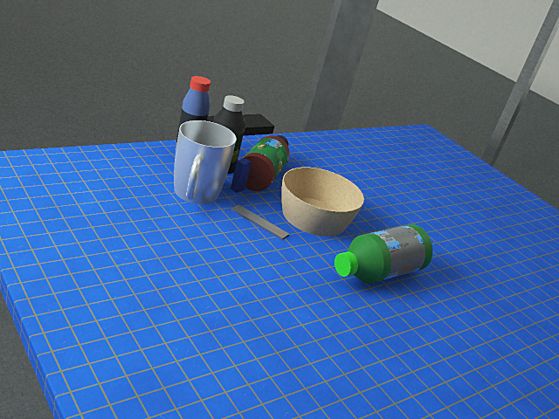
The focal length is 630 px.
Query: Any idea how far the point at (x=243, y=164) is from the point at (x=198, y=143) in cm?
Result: 10.3 centimetres
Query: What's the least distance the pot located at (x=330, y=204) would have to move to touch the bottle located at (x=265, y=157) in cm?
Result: 2.1 centimetres
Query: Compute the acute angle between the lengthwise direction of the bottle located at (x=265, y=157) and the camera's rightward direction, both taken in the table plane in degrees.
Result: 73 deg
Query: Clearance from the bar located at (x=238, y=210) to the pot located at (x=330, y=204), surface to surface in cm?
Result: 2.6 centimetres
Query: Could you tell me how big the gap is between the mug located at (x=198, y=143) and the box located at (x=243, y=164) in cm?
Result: 1.9 centimetres
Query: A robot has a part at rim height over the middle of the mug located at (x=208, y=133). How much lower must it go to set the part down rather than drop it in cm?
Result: 9.5 centimetres
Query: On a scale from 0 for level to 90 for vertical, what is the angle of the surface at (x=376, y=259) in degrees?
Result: 60 deg
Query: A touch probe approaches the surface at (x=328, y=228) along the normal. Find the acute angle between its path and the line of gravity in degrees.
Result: 74 deg
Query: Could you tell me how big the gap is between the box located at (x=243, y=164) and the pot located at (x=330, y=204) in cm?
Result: 5.4 centimetres
